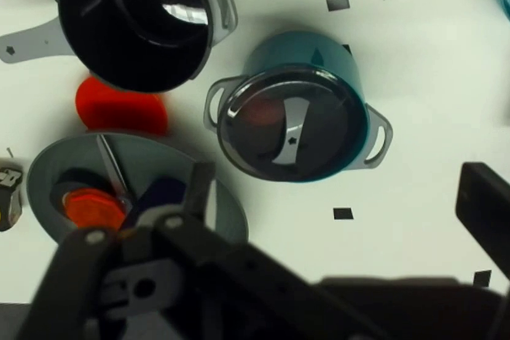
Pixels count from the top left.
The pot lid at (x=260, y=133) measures 117 mm across.
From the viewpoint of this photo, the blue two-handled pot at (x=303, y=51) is 342 mm away.
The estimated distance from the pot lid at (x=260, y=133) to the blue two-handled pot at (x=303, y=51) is 72 mm.
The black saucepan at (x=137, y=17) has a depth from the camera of 395 mm.
